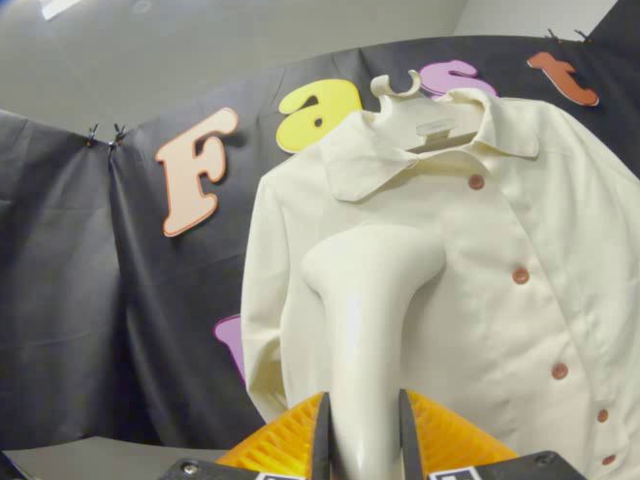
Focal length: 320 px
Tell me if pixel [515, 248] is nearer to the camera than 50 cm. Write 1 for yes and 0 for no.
1
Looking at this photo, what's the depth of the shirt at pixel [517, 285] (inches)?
roughly 8.1 in
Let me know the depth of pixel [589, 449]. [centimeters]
roughly 12.3 cm
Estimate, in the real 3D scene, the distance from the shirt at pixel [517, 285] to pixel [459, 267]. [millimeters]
roughly 50 mm
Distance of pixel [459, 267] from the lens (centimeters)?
roughly 22.1 cm
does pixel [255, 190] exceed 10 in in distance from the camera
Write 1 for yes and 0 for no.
1
